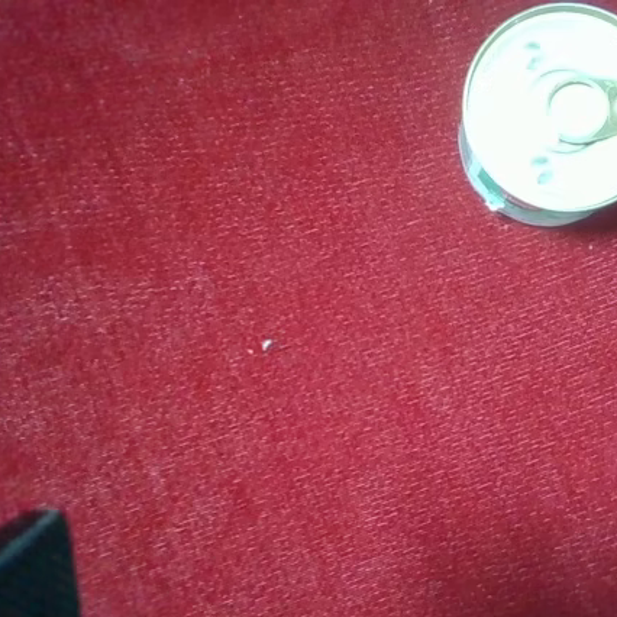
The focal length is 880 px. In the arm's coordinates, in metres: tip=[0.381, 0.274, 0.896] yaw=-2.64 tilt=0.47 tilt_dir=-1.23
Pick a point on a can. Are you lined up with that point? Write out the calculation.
Can: pixel (567, 97)
Going straight down, the gripper lands at: (375, 475)
Error right in the picture ≈ 0.058 m
Error up in the picture ≈ 0.118 m
Picture right, in the arm's axes = (cos(yaw), sin(yaw)) = (cos(-2.64), sin(-2.64)) = (-0.877, -0.481)
Picture up, in the arm's axes = (-sin(yaw), cos(yaw)) = (0.481, -0.877)
Move = error right × picture right + error up × picture up = 0.058 × (-0.877, -0.481) + 0.118 × (0.481, -0.877) = (0.006, -0.131) m
Goal = tip + move = (0.381, 0.274) + (0.006, -0.131) = (0.387, 0.143) m
Distance to move = √(0.006² + (-0.131)²) = 0.131 m
Lined up (within 0.02 m)? 0.131 ≥ 0.02, so no
